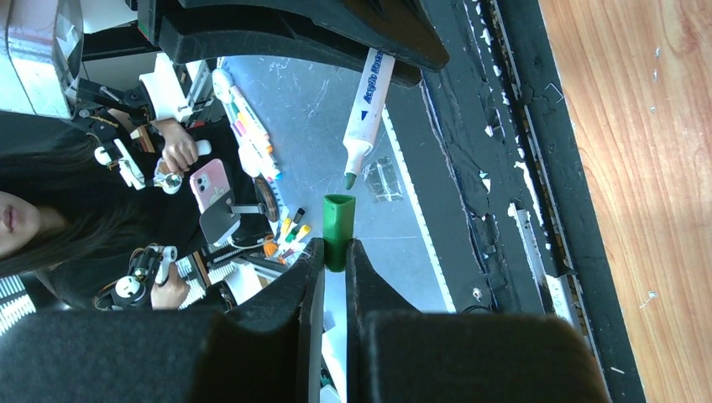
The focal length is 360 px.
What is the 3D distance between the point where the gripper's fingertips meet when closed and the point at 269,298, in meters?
0.066

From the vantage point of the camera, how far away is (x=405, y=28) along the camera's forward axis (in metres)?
0.163

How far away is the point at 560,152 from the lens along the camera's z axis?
23.6 centimetres

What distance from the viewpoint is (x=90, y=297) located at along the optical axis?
842mm

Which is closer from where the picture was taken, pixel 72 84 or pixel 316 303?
pixel 316 303

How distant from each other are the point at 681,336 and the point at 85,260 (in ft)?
3.411

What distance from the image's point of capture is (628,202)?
0.206 metres

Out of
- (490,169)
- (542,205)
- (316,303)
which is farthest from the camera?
(490,169)

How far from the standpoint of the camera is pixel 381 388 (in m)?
0.029

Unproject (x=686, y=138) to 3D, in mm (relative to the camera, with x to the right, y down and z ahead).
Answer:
(164, -30, 176)

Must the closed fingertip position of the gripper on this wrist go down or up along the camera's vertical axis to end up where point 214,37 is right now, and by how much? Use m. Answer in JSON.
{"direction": "up", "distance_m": 0.083}

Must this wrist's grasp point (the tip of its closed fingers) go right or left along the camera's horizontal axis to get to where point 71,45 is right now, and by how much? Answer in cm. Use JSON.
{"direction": "left", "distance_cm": 8.4}

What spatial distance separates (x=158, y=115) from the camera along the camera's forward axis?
846 mm

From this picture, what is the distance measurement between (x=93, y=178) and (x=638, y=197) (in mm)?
1001

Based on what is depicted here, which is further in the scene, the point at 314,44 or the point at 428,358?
the point at 314,44

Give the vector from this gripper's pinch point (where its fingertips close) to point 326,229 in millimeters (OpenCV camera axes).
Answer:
(-5, -7, -3)

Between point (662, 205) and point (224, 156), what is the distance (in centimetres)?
74.4

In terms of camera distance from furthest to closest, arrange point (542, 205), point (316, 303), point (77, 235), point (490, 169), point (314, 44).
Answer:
1. point (77, 235)
2. point (490, 169)
3. point (542, 205)
4. point (314, 44)
5. point (316, 303)

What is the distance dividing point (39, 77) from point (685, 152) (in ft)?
0.868

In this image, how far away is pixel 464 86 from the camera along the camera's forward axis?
26.6cm

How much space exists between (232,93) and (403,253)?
0.416 meters

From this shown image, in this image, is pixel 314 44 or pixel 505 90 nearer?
pixel 314 44

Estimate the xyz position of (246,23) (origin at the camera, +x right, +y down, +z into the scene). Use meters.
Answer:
(-0.043, -0.072, 0.147)

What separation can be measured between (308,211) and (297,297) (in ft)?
1.605

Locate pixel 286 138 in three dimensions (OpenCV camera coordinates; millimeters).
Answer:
(-97, -90, 534)

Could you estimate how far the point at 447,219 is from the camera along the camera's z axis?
0.327 meters

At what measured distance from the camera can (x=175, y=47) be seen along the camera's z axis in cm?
13.8
